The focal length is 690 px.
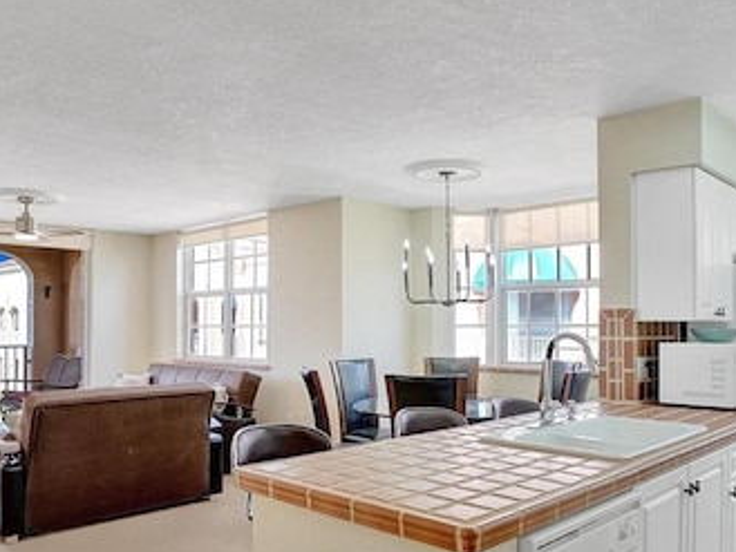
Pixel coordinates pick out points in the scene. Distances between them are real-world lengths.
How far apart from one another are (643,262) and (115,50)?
269 cm

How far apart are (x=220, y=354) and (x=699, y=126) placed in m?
5.83

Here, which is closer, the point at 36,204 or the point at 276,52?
the point at 276,52

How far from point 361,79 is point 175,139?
5.18 feet

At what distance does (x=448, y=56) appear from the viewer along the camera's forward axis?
2.94 m

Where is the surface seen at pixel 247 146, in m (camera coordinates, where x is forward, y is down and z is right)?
(4.44, -0.81, -0.76)

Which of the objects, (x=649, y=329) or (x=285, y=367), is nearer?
(x=649, y=329)

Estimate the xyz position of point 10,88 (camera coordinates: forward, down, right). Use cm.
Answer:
(339, -88, -169)

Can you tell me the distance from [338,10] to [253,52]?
1.79 feet

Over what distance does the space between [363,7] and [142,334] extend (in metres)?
7.05

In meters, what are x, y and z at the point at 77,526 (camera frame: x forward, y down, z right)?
(4.34, 1.60, -1.84)

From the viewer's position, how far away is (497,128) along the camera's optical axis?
3996 mm

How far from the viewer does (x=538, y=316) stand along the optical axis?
608 cm

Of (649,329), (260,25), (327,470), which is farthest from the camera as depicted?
(649,329)

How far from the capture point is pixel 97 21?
2640mm

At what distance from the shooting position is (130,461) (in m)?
4.56

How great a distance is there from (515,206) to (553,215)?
0.37 meters

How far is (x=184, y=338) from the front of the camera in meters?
8.40

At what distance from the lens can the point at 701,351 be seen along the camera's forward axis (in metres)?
3.31

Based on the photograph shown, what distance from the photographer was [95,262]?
8328 mm

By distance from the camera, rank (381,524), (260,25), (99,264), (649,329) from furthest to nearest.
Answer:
(99,264) → (649,329) → (260,25) → (381,524)

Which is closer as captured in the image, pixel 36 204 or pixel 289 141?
pixel 289 141

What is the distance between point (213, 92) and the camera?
135 inches
